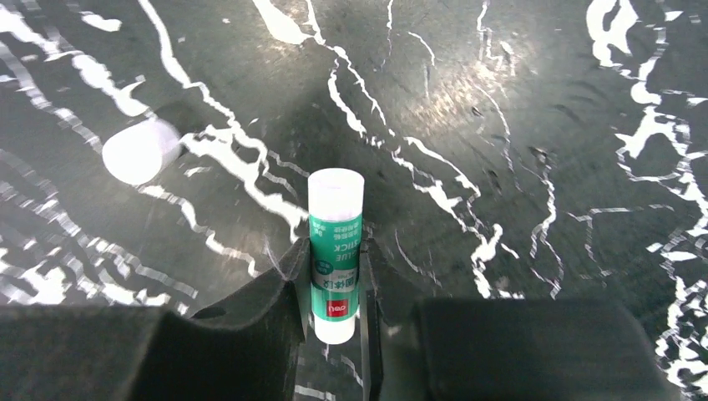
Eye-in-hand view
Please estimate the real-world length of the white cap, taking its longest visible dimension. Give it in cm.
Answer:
2.9
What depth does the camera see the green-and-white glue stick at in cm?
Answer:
13.1
